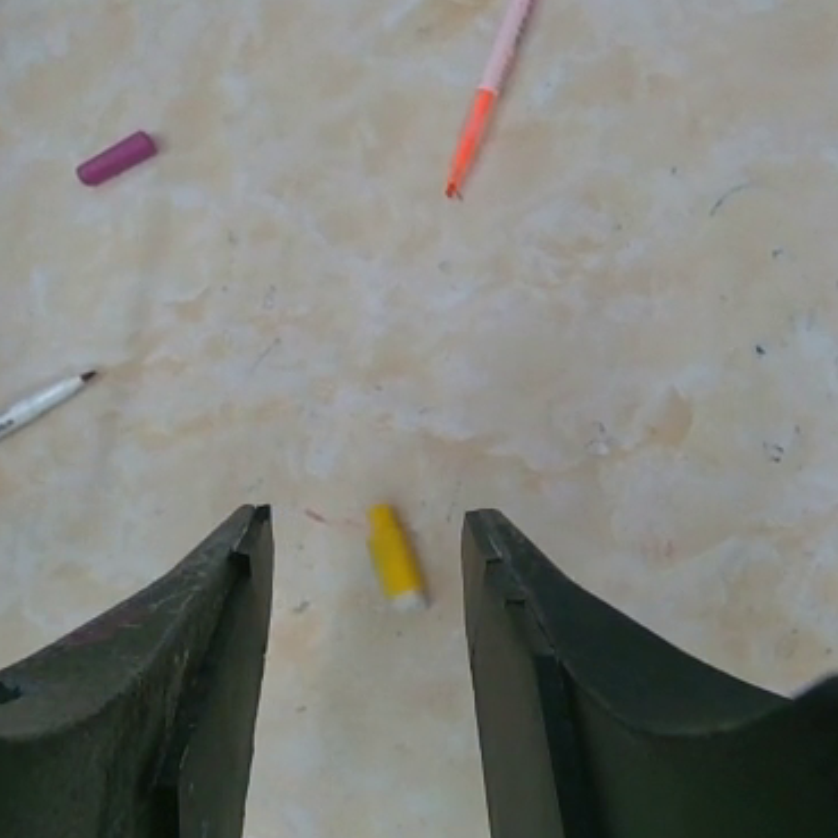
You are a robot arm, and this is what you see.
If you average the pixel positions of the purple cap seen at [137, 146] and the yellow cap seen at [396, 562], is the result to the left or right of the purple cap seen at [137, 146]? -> right
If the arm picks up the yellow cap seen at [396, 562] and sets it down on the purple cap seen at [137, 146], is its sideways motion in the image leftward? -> yes
